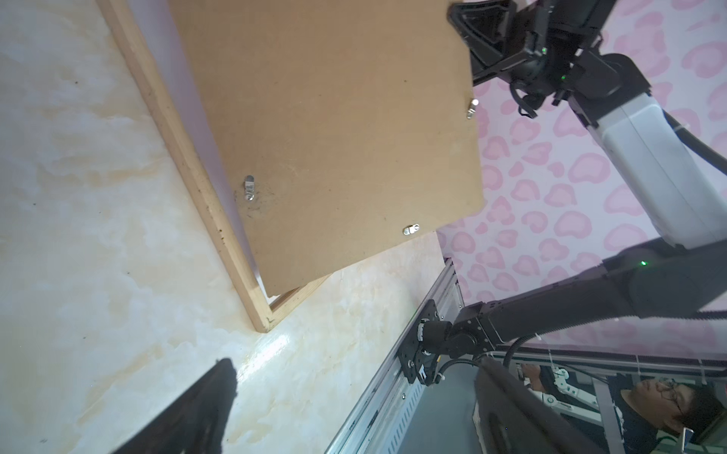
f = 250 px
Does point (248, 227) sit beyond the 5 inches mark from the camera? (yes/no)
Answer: Yes.
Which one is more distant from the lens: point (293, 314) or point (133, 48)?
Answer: Point (293, 314).
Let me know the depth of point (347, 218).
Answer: 10.7 inches.
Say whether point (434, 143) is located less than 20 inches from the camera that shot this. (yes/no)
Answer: Yes.
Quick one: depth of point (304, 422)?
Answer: 12.1 inches.
